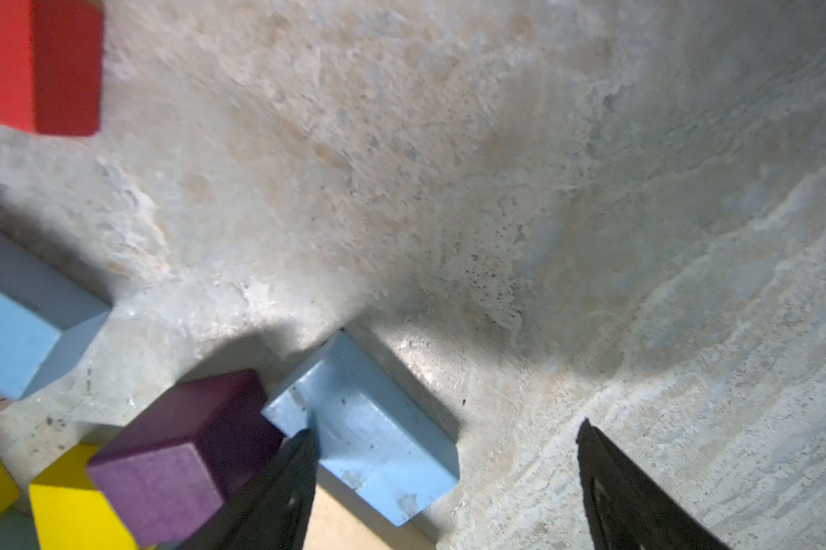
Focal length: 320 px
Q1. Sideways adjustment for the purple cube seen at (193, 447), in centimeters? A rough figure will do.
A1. 6 cm to the left

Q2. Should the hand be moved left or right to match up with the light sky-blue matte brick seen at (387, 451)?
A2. left

